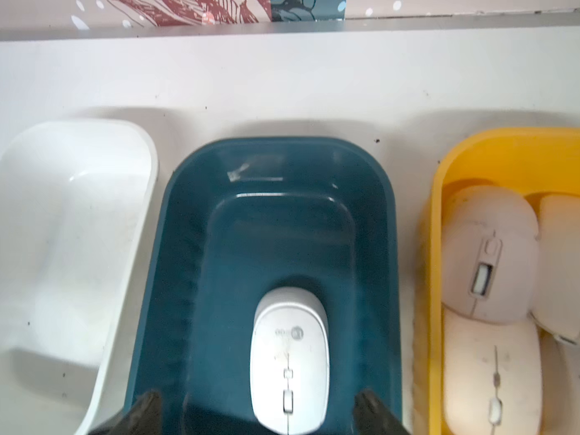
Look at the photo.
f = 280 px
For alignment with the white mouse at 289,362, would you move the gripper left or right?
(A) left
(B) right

(B)

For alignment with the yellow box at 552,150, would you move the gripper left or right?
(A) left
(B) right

(B)

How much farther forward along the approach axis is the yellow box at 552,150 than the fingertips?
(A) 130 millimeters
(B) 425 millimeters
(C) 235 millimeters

(A)

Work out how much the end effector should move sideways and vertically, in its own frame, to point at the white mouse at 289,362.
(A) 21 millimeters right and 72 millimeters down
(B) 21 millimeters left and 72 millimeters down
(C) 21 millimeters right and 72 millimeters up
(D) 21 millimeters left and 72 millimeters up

(A)

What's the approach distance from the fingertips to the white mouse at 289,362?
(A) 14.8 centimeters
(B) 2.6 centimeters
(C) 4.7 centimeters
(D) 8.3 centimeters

(D)

